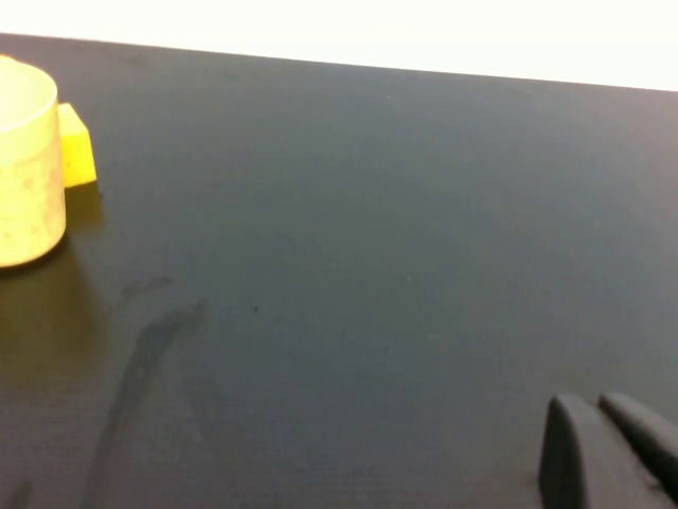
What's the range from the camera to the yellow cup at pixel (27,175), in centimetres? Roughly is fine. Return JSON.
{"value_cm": 32}
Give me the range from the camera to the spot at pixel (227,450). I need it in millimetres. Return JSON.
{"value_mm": 273}
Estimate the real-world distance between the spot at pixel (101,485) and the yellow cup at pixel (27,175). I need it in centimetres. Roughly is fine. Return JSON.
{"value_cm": 16}
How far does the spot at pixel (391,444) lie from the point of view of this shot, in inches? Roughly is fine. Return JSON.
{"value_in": 11}
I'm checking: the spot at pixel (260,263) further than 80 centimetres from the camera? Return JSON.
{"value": false}
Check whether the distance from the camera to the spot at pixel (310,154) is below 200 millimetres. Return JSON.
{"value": false}
